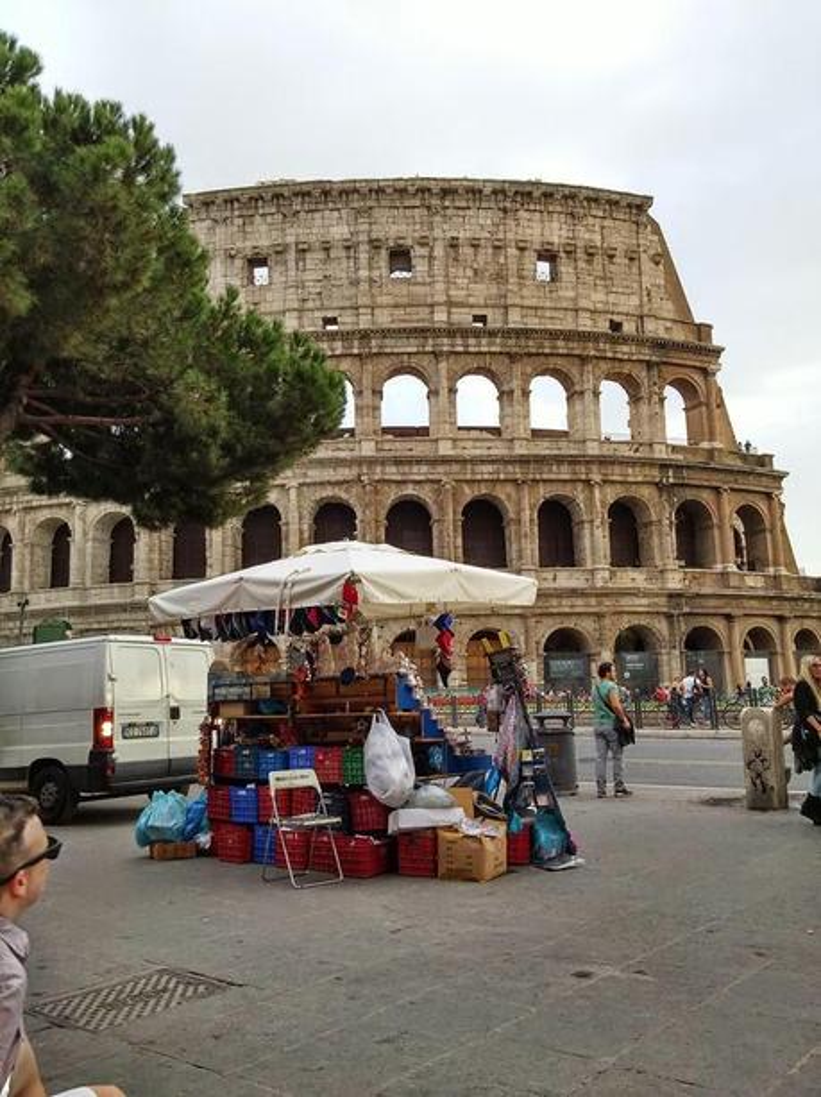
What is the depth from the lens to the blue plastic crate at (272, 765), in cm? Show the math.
Edges: (264, 747), (264, 782)
Physical size across the view ≈ 30.4 cm
Size in pixels = 782 - 747 = 35 px
Focal length ≈ 920 px
Distance = focal length × physical size / size in pixels = 920 × 30.4 / 35 = 799.1 cm
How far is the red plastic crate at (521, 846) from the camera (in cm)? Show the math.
Edges: (524, 825), (525, 866)
Physical size across the view ≈ 32.9 cm
Size in pixels = √((525 - 524)² + (866 - 825)²) = 41 px
Distance = focal length × physical size / size in pixels = 920 × 32.9 / 41 = 738.2 cm
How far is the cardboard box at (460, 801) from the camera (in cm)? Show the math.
Edges: (466, 787), (466, 817)
Physical size across the view ≈ 25.0 cm
Size in pixels = 817 - 787 = 30 px
Distance = focal length × physical size / size in pixels = 920 × 25.0 / 30 = 766.7 cm
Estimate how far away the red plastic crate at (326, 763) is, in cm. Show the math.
Edges: (329, 746), (329, 785)
Physical size across the view ≈ 31.9 cm
Size in pixels = 785 - 746 = 39 px
Distance = focal length × physical size / size in pixels = 920 × 31.9 / 39 = 752.5 cm
